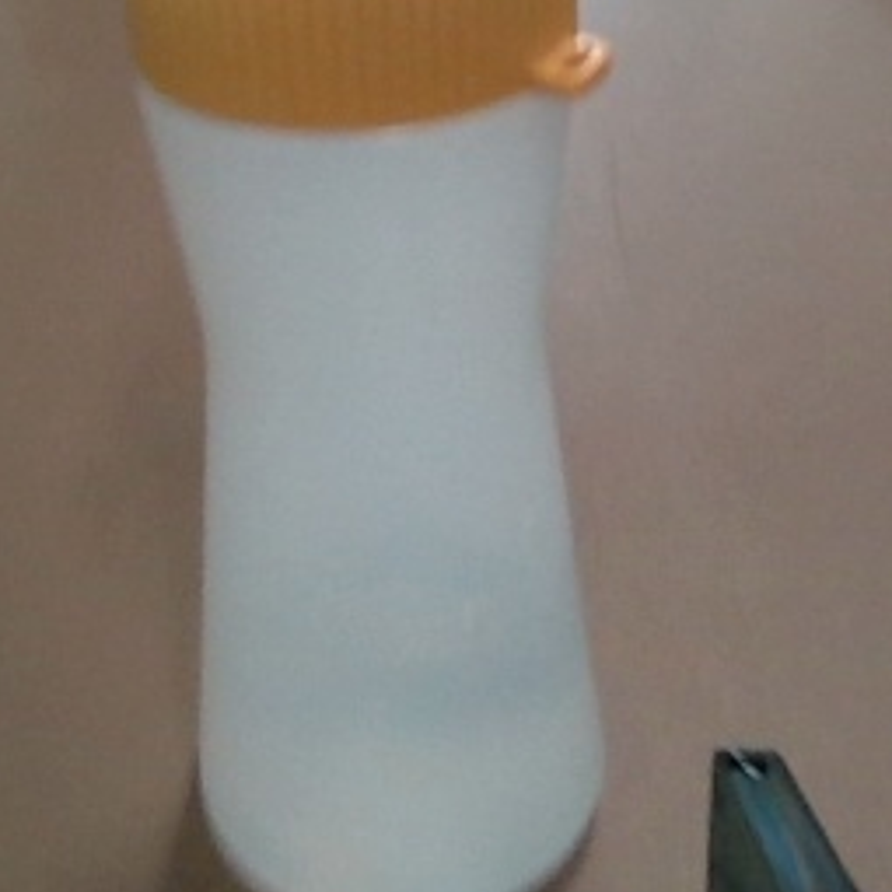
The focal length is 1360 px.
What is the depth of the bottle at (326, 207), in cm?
16.8
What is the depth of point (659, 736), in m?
0.244
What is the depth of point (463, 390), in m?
0.168
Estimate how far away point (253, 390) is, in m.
0.174
